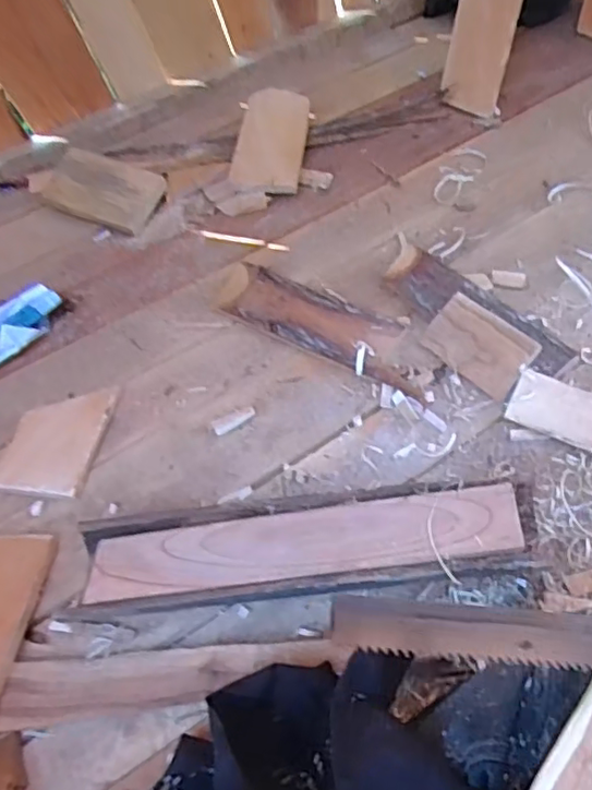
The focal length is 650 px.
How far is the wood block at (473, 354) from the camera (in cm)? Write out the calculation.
Edges: (435, 315), (520, 375)
Physical size ≈ 11.5 cm
Apparent size = √((520 - 435)² + (375 - 315)²) = 104 px
Depth = focal length · physical size / apparent size = 650 · 11.5 / 104 = 71.9 cm
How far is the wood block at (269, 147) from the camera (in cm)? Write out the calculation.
Edges: (281, 88), (261, 192)
Physical size ≈ 15.4 cm
Apparent size = √((281 - 261)² + (192 - 88)²) = 106 px
Depth = focal length · physical size / apparent size = 650 · 15.4 / 106 = 94.4 cm
